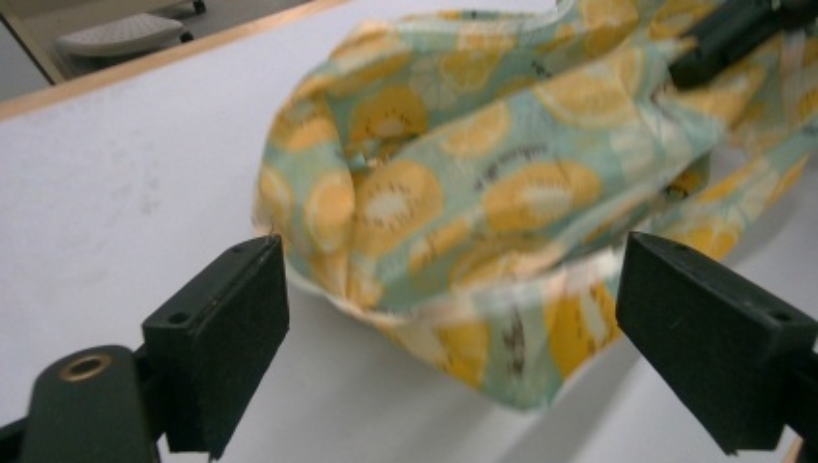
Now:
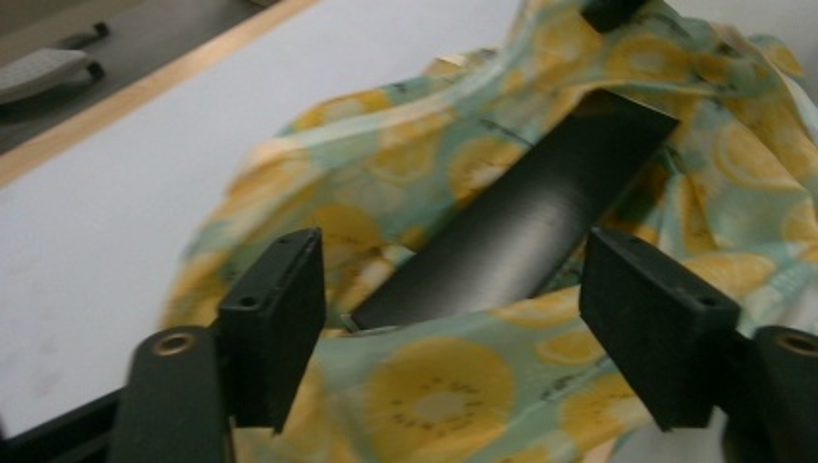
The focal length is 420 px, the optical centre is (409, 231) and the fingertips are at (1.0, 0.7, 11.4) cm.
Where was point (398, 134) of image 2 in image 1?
[470, 42]
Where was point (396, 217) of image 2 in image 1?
[444, 115]
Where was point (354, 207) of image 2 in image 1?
[417, 96]
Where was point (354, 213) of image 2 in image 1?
[416, 101]
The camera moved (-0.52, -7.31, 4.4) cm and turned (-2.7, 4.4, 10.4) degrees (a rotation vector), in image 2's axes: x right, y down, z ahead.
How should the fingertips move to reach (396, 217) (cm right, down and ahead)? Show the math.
Same point in image 1: (444, 115)
Lens distortion: small
Without the rotation = (444, 115) rotated by (2.7, -4.4, -10.4) degrees = (389, 92)
Shift in y = 92 − 217 = -125 px
Pixels from centre = 92 − 231 = -139 px
Depth = (focal length × move down − pixels from centre × move ahead) ÷ shift = (420 × (-7.31) − (-139) × 4.4) ÷ (-125) = (-3070.2 − (-611.6)) ÷ (-125) = -2458.6 ÷ (-125) = 19.7 cm
Right of the camera = (x − centre x) × depth ÷ focal length = (396 − 409) × 19.7 ÷ 420 = -0.6 cm
Down from the camera = (y − centre y) × depth ÷ focal length = (217 − 231) × 19.7 ÷ 420 = -0.7 cm
Offset = (right, down, depth) − fingertips = (-0.6, -0.7, 19.7) − (1.0, 0.7, 11.4) = (-1.6, -1.4, 8.3) cm
If I closed now, would that point be between the fingertips? no
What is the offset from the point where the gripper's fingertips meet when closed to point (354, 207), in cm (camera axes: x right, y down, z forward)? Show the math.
Same point in image 1: (417, 96)
Lens distortion: small
Without the rotation = (417, 96) rotated by (2.7, -4.4, -10.4) degrees = (358, 77)
Shift in y = 77 − 207 = -130 px
Pixels from centre = 77 − 231 = -154 px
Depth = (focal length × move down − pixels from centre × move ahead) ÷ shift = (420 × (-7.31) − (-154) × 4.4) ÷ (-130) = (-3070.2 − (-677.6)) ÷ (-130) = -2392.6 ÷ (-130) = 18.4 cm
Right of the camera = (x − centre x) × depth ÷ focal length = (354 − 409) × 18.4 ÷ 420 = -2.4 cm
Down from the camera = (y − centre y) × depth ÷ focal length = (207 − 231) × 18.4 ÷ 420 = -1.1 cm
Offset = (right, down, depth) − fingertips = (-2.4, -1.1, 18.4) − (1.0, 0.7, 11.4) = (-3.4, -1.8, 7.0) cm
If I closed now, would that point be between the fingertips? no
